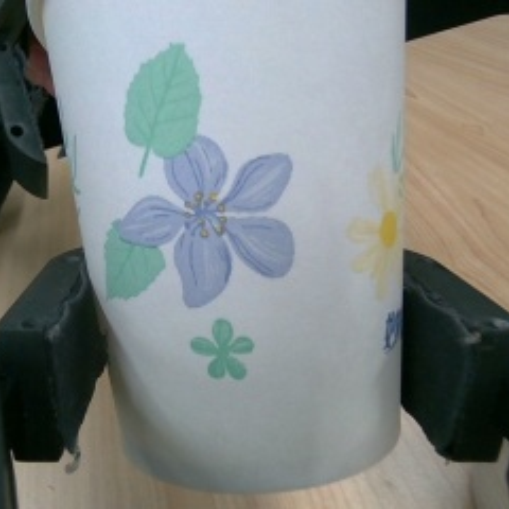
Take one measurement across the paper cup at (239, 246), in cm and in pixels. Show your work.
True size ~ 5.1 cm
Endpoints: (85, 246), (401, 246)
Size in the image = 401 - 85 = 316 px
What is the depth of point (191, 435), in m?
0.074
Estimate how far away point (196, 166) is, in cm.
6.4
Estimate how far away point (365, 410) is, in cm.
7.5
